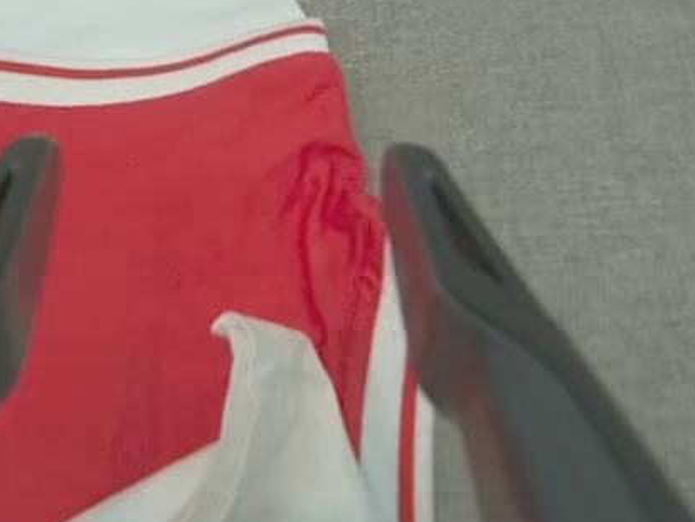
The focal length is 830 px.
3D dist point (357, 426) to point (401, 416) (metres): 0.010
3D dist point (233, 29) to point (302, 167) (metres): 0.052
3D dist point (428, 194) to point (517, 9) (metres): 0.160
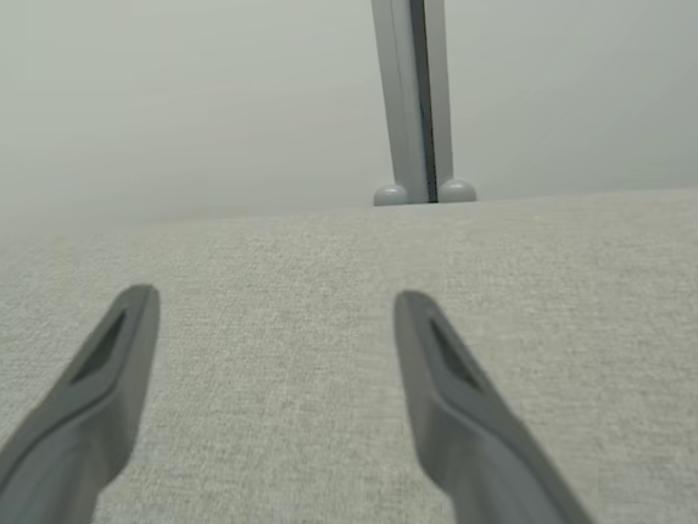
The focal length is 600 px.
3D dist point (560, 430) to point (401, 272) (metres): 0.123
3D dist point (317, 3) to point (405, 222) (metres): 0.335
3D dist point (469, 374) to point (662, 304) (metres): 0.203
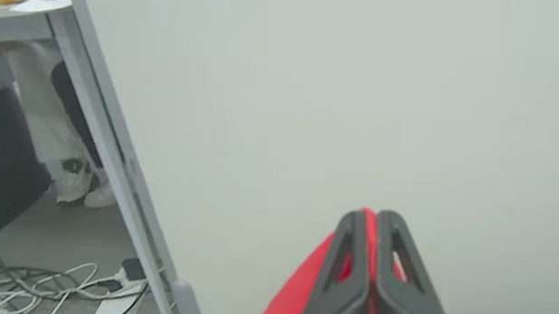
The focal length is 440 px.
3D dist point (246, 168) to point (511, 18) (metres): 0.464
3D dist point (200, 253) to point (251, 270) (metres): 0.104
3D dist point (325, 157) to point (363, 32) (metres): 0.202
